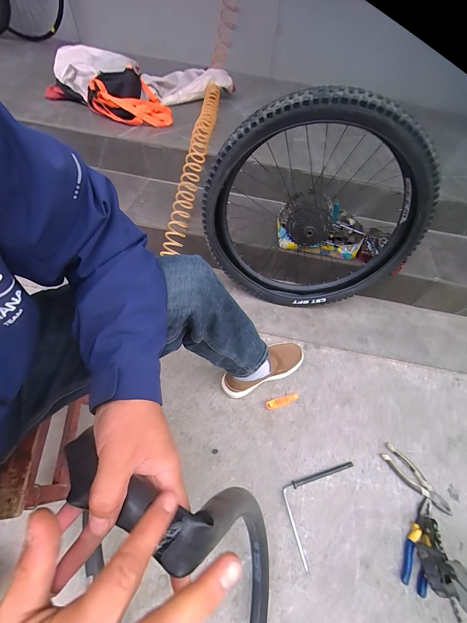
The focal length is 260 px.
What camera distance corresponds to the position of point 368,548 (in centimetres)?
61.0

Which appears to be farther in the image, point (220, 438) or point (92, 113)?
point (92, 113)

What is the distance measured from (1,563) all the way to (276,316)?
3.014 feet

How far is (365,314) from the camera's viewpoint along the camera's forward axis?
0.975 m

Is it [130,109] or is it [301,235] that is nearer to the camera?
[301,235]

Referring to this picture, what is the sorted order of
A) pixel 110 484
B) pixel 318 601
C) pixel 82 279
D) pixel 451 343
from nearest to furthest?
1. pixel 110 484
2. pixel 82 279
3. pixel 318 601
4. pixel 451 343

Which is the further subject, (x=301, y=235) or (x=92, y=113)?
(x=92, y=113)

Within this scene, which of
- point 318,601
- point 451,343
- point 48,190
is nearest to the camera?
point 48,190

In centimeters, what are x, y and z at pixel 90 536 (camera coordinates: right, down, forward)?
(-12.0, 18.8, 21.8)

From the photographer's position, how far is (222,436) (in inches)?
28.41

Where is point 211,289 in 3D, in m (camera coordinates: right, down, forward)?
(-0.034, -0.035, 0.407)

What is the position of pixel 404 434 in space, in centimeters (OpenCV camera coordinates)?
(49.1, 35.1, 74.6)

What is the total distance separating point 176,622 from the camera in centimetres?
15.6

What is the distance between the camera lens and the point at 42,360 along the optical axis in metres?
0.377

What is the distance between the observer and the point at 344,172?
916mm

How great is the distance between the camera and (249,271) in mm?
964

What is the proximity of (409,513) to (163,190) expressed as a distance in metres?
1.319

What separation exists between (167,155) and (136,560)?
1196 mm

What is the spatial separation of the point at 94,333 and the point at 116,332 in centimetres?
2.8

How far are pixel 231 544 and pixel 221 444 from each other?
20.9cm

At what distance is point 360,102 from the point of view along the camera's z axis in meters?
0.528

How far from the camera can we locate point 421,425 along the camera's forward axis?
764mm

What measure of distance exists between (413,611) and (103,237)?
0.943 metres
